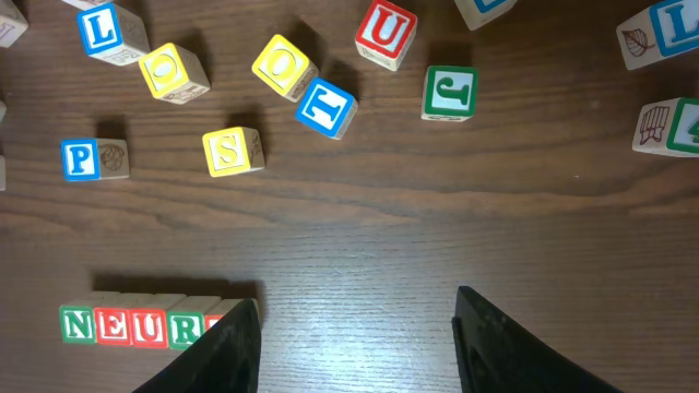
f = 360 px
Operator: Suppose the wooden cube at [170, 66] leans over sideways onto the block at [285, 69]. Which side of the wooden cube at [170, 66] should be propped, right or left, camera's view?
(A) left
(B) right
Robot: (B) right
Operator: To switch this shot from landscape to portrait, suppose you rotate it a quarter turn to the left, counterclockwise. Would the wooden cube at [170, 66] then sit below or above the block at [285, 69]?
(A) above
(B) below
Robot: (B) below
